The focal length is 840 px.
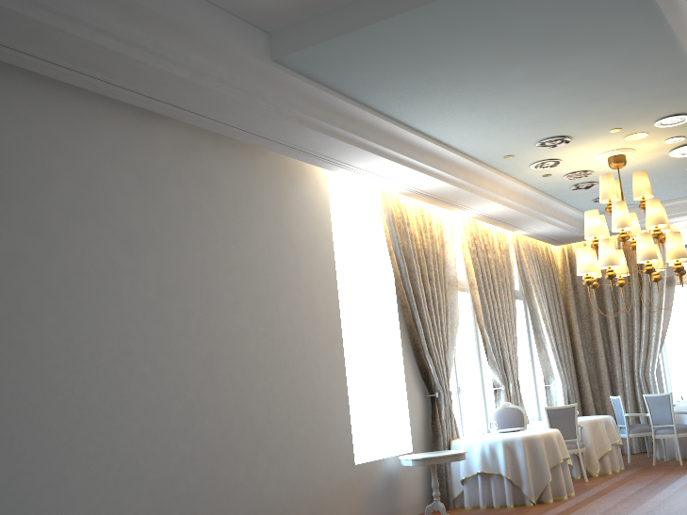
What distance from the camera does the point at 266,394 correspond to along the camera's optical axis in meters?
8.16

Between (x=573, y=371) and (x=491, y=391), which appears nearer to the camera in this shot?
(x=491, y=391)

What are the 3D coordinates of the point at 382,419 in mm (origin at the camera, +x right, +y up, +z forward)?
(498, -2086, 10685)

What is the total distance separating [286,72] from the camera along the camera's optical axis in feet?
23.6

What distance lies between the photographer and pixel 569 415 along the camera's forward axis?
38.6 ft

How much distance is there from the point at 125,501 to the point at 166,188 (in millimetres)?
2691

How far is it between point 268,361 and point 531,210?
618cm

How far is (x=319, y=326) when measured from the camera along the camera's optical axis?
30.0 ft

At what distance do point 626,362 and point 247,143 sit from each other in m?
9.50

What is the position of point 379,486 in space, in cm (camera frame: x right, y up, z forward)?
(41, -265, 960)

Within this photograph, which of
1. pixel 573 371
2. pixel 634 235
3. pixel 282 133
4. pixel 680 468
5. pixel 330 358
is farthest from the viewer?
pixel 573 371

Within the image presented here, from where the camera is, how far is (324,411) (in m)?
8.94

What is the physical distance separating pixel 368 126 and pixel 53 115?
3.24m

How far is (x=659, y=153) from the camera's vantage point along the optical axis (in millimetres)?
11072

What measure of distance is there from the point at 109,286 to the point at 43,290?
63cm

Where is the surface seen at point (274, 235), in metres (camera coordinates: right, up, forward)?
(-0.71, 0.22, 8.75)

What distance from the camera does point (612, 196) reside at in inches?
414

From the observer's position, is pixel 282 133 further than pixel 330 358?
No

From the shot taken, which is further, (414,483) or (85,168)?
(414,483)

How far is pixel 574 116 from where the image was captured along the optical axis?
918cm

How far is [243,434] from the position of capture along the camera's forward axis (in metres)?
7.77

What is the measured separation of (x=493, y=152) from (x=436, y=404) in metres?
3.36

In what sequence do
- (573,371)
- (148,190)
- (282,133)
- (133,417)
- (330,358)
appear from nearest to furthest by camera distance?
(133,417), (148,190), (282,133), (330,358), (573,371)
